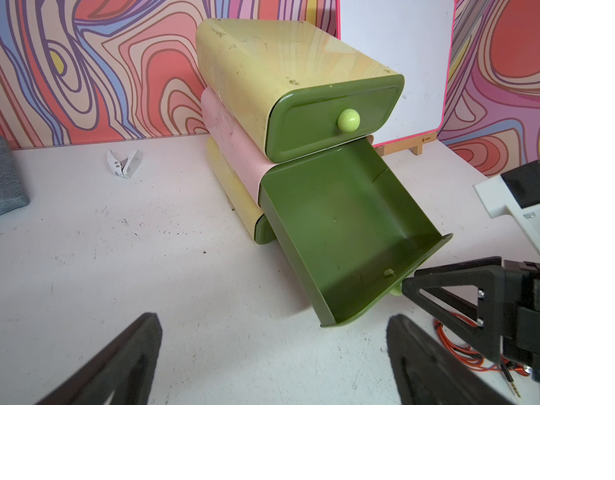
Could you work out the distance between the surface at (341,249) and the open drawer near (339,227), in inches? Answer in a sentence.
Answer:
From the surface at (341,249) to the open drawer near (339,227) it is 1.2 in.
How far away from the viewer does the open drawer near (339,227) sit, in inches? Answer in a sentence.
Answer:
The z-distance from the camera to the open drawer near (339,227) is 12.3 in.
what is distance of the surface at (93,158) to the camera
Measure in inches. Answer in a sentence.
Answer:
The distance from the camera to the surface at (93,158) is 17.3 in.
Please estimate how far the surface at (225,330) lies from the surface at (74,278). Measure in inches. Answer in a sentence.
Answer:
Going straight from the surface at (225,330) to the surface at (74,278) covers 8.0 in.
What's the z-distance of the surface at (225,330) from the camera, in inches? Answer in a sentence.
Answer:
The z-distance from the camera to the surface at (225,330) is 10.9 in.
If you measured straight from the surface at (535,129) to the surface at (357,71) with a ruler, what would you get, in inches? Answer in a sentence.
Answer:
The estimated distance from the surface at (357,71) to the surface at (535,129) is 23.2 in.
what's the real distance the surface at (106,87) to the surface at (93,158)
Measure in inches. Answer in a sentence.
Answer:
distance from the surface at (106,87) to the surface at (93,158) is roughly 5.1 in
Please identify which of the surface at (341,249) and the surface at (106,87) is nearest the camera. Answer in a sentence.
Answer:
Of the surface at (341,249) and the surface at (106,87), the one in front from the camera's view is the surface at (341,249).
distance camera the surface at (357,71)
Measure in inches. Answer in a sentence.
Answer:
The distance between the lens and the surface at (357,71) is 9.6 in.
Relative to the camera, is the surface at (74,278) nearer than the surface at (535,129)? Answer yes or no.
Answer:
Yes.
